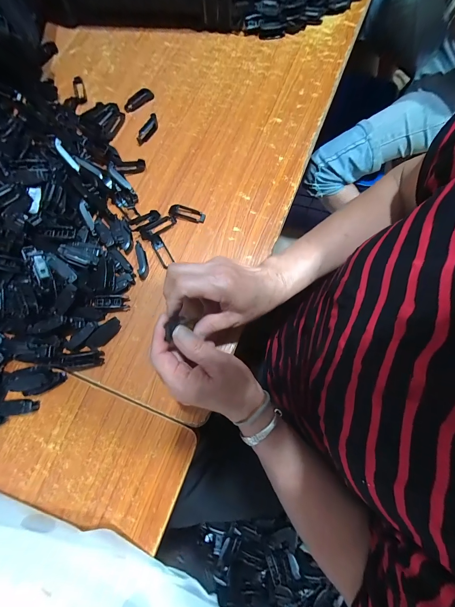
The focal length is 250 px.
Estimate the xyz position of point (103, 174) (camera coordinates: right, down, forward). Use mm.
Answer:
(-195, -203, 388)

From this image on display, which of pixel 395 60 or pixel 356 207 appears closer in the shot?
pixel 356 207

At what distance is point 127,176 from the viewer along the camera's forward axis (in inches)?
15.52

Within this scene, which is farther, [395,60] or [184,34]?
[395,60]

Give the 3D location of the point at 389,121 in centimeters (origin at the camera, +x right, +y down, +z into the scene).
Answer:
(36.8, -41.2, 55.8)

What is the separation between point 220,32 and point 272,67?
0.427 feet

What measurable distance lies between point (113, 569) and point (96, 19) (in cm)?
85.5

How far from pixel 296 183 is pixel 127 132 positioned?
295mm

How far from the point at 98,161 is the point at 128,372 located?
0.34 m

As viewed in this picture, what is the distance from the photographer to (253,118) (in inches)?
16.41

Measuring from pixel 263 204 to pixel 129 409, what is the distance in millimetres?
349

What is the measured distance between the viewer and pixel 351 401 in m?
0.22

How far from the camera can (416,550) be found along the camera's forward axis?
0.595 feet

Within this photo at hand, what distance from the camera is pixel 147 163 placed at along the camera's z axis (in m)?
0.40

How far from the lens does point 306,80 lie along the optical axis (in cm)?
43.3

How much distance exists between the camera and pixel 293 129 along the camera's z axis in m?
0.41

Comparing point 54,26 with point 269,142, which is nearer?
point 269,142

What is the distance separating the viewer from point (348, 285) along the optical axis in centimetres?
25.0

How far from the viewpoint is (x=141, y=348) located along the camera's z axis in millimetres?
336

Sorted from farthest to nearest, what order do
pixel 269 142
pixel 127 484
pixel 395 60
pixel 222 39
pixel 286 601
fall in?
pixel 395 60, pixel 286 601, pixel 222 39, pixel 269 142, pixel 127 484

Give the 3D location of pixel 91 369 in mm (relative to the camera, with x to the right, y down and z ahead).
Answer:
(-183, 89, 330)

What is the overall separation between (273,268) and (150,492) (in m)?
0.31

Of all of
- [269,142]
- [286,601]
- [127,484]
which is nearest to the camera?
[127,484]
